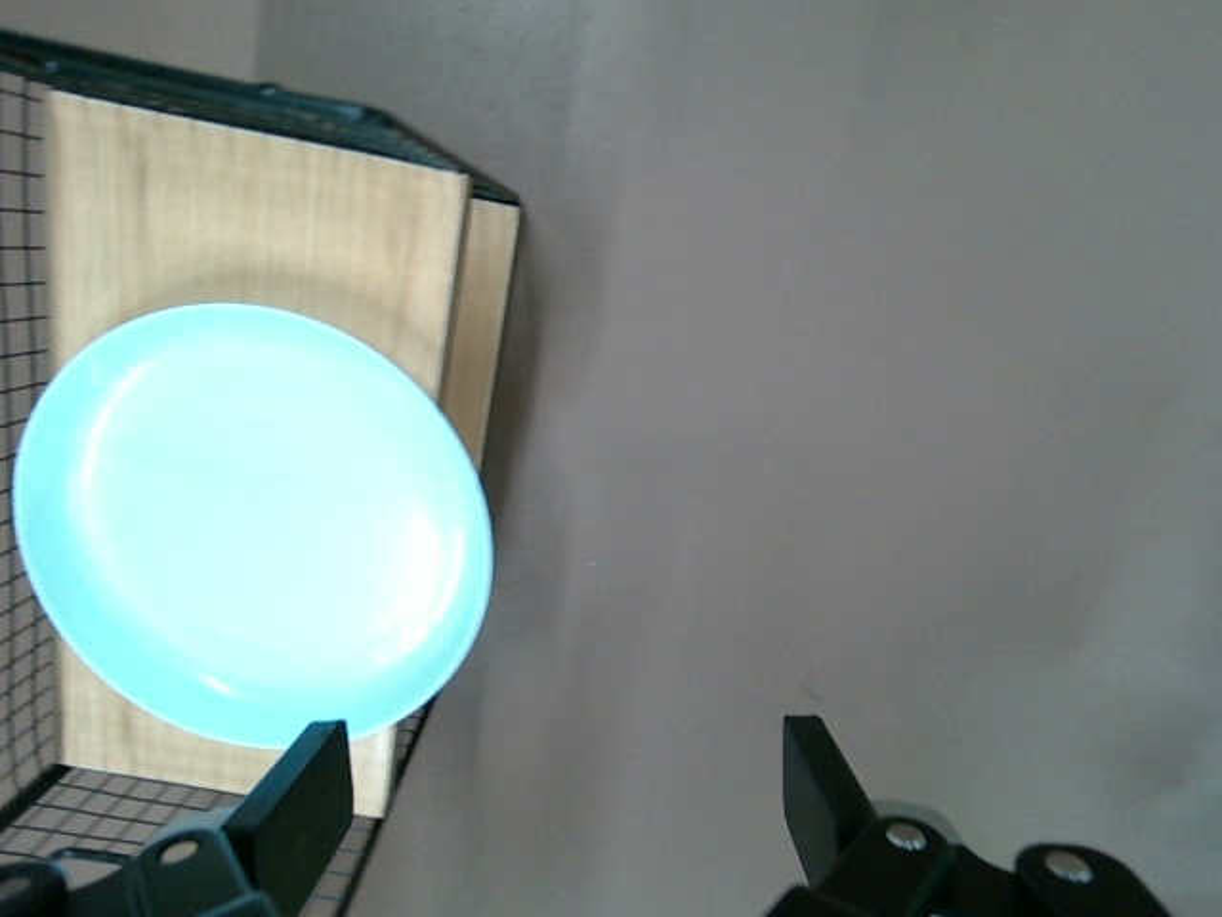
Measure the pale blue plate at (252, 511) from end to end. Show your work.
True size ≈ 18.3 cm
Edge pixels: (80, 352), (427, 700)
Size in the image = √((427 - 80)² + (700 - 352)²) = 491 px
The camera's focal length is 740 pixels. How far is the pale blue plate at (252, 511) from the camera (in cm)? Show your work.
Depth = focal length · true size / size in the image = 740 · 18.3 / 491 = 27.6 cm
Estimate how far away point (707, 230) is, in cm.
42.3
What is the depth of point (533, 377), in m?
0.446
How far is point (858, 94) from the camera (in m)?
0.403
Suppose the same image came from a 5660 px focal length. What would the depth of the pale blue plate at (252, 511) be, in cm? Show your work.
Depth = focal length · true size / size in the image = 5660 · 18.3 / 491 = 211.0 cm
